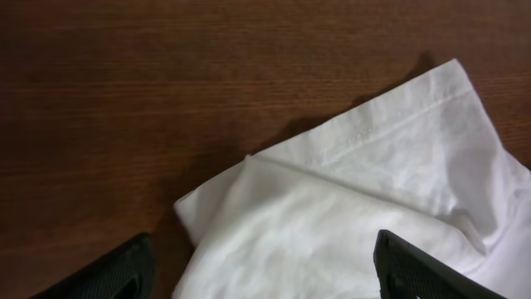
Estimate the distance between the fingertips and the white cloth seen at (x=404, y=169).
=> Distance from the claw tips to the white cloth seen at (x=404, y=169) is estimated at 4.0 inches.
